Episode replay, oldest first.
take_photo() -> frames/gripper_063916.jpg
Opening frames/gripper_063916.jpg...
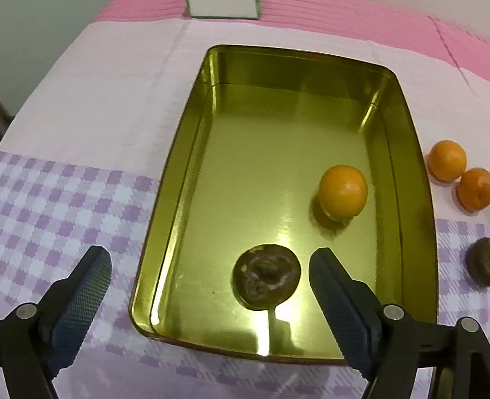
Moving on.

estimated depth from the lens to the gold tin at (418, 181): 18.6 cm
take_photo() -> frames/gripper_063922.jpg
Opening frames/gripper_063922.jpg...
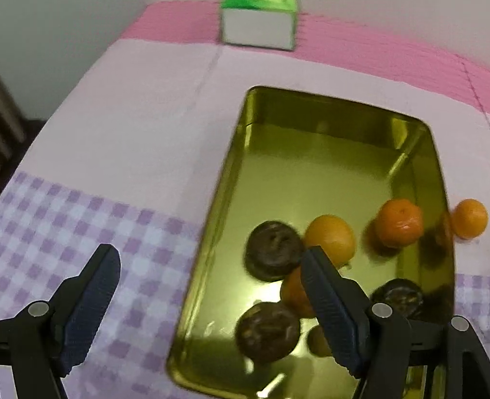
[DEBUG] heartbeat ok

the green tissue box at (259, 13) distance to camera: 30.5 cm
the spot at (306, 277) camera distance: 11.0 cm
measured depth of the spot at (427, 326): 7.3 cm
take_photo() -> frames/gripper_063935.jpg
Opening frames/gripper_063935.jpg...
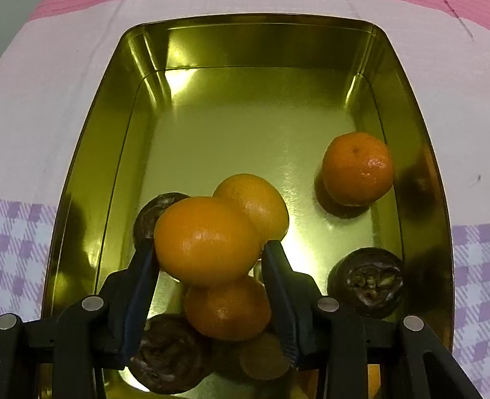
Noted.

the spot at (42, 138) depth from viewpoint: 18.7 cm
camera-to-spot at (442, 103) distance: 18.8 cm
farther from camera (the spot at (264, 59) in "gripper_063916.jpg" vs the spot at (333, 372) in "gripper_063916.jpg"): the spot at (264, 59) in "gripper_063916.jpg"
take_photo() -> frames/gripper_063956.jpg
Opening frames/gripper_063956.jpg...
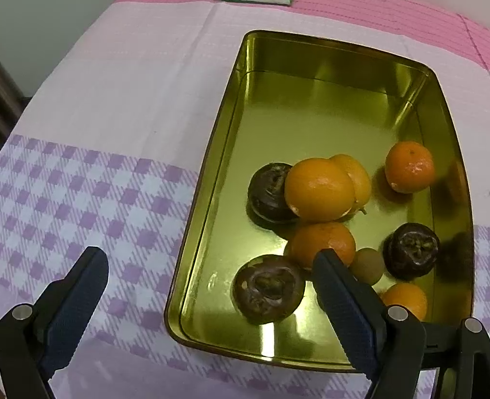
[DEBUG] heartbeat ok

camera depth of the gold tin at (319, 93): 24.7 cm
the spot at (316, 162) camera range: 15.8 cm
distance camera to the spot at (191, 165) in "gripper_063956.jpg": 21.5 cm
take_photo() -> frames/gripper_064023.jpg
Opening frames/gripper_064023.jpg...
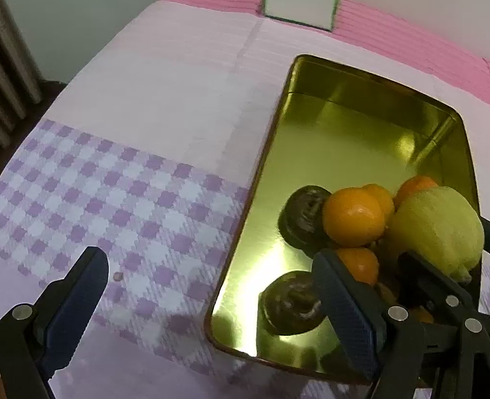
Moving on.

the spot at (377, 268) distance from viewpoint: 17.5 cm
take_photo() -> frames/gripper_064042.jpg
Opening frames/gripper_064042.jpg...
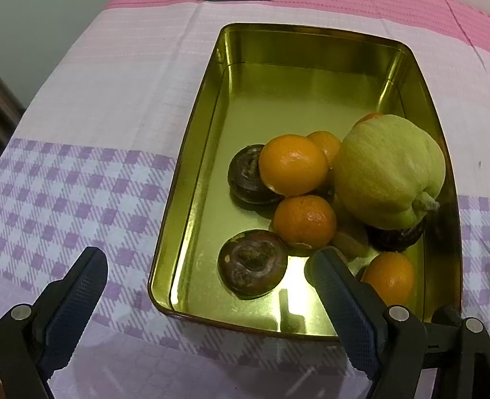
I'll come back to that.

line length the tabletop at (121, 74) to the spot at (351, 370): 32.9 cm
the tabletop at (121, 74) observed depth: 27.1 cm
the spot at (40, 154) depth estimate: 23.2 cm
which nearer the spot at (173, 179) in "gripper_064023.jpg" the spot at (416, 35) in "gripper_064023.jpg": the spot at (173, 179) in "gripper_064023.jpg"
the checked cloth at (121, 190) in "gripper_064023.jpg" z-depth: 21.3 cm
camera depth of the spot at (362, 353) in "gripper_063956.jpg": 7.3 cm
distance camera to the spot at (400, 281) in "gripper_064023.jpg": 17.2 cm
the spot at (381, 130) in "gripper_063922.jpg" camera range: 25.1 cm
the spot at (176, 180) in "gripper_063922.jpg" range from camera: 24.5 cm
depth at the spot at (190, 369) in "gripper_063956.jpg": 15.9 cm
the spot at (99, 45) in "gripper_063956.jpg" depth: 28.2 cm
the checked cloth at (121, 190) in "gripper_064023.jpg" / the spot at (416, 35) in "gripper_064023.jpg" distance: 45.8 cm
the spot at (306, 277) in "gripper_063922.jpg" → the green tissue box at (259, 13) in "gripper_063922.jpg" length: 31.6 cm
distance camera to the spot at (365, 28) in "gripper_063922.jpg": 39.1 cm
